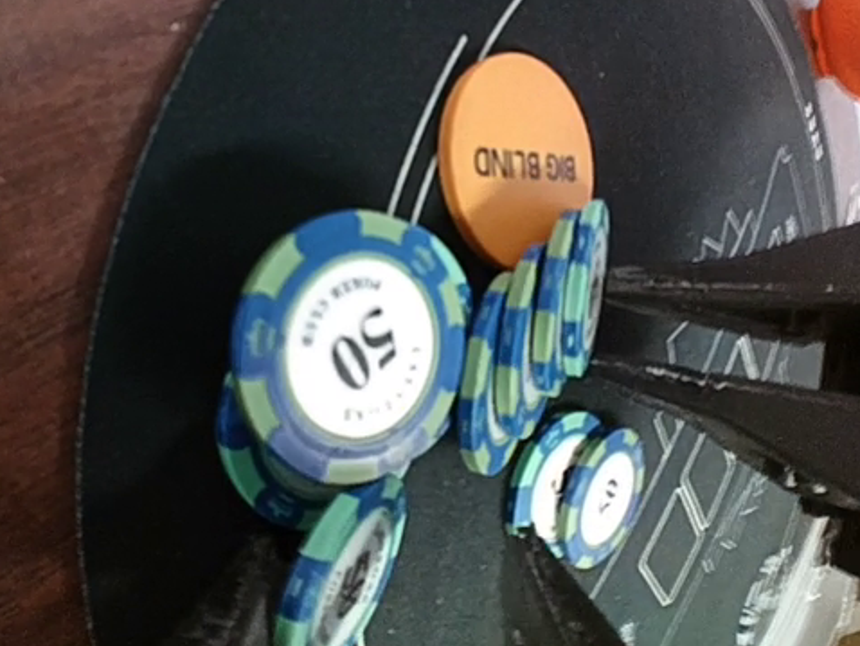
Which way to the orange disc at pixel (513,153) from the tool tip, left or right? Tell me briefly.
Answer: I'd say right.
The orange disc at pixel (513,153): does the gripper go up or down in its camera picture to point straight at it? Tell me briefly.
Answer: Looks like up.
